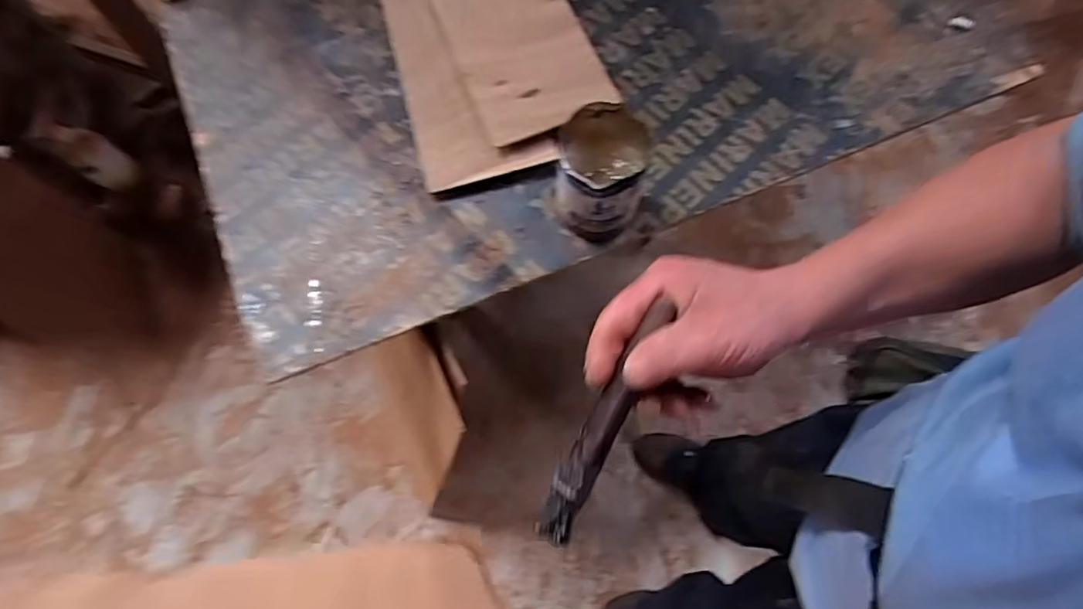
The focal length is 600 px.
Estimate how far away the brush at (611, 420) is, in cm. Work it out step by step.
Edges: (665, 298), (546, 539)
True span across the line of sight ≈ 14.2 cm
Span in pixels = √((665 − 546)² + (539 − 298)²) = 269 px
Depth = focal length × true span / span in pixels = 600 × 14.2 / 269 = 31.7 cm
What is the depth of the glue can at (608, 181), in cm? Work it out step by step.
Edges: (600, 102), (600, 243)
True span across the line of sight ≈ 13.8 cm
Span in pixels = 243 − 102 = 141 px
Depth = focal length × true span / span in pixels = 600 × 13.8 / 141 = 58.7 cm
